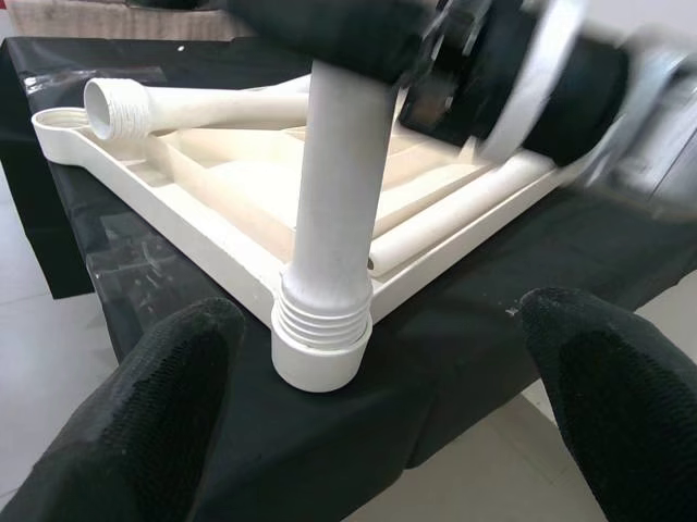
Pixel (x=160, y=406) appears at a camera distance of 6 cm.
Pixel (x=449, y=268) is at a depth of 35 cm.
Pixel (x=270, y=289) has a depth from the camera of 26 cm.
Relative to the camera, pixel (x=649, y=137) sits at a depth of 14 cm.
